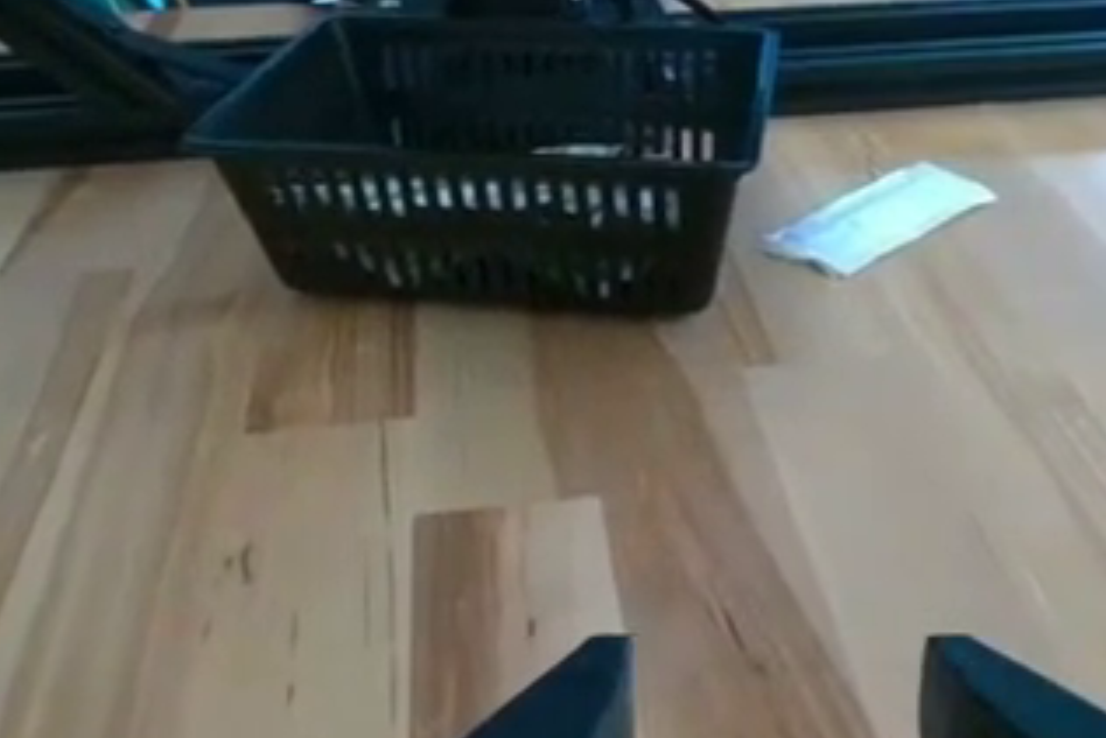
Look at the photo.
width of the dark basket:
0.150 m
which nearer the dark basket vs the white packet:
The dark basket
